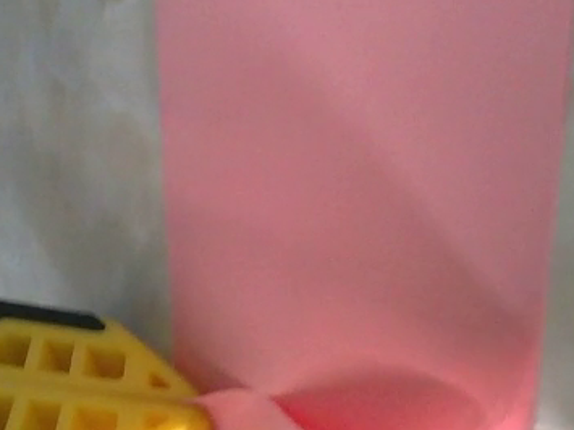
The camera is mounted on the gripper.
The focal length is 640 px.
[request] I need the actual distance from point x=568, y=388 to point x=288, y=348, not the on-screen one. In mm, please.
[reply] ~61mm
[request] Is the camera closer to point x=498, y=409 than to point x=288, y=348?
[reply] yes
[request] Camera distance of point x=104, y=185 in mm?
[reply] ~189mm
